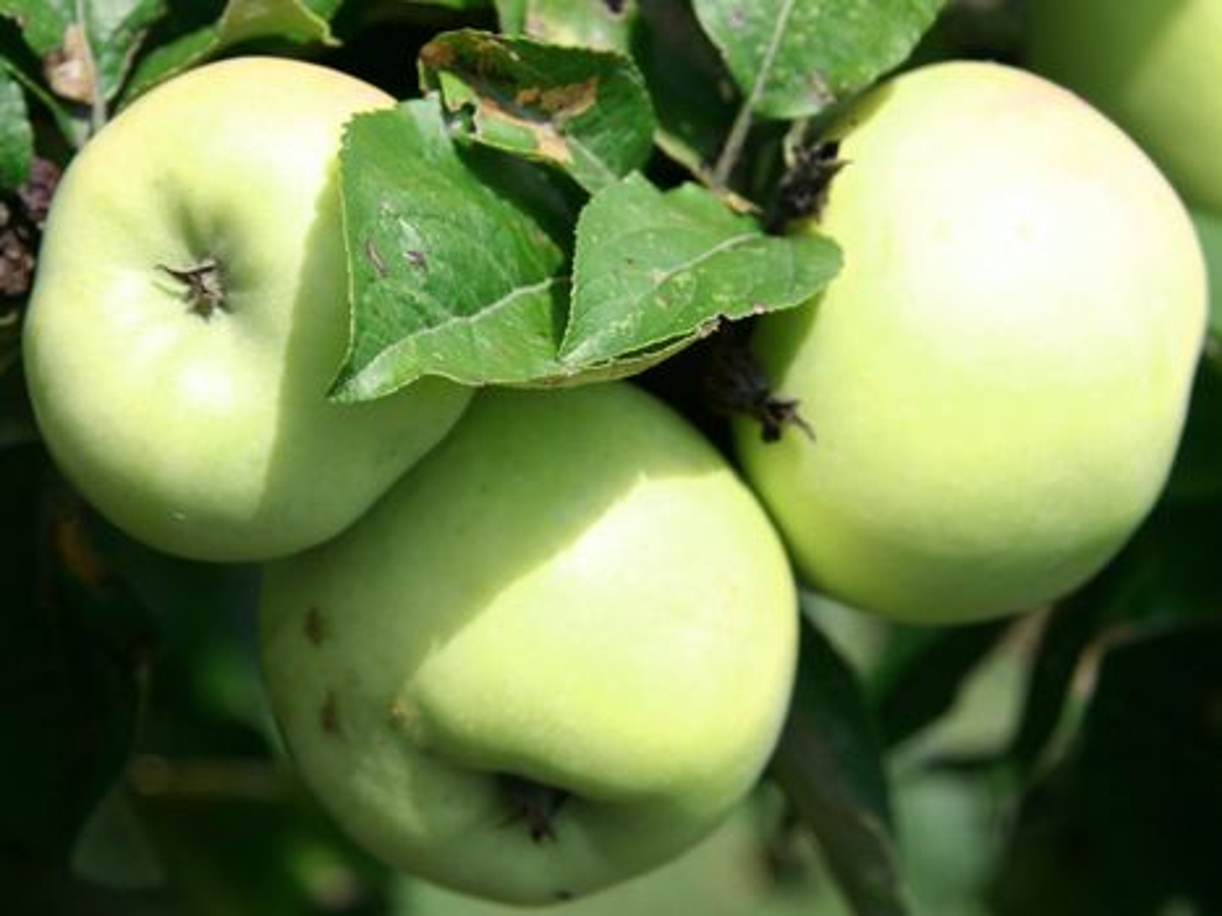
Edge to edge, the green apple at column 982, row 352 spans 2.9in.
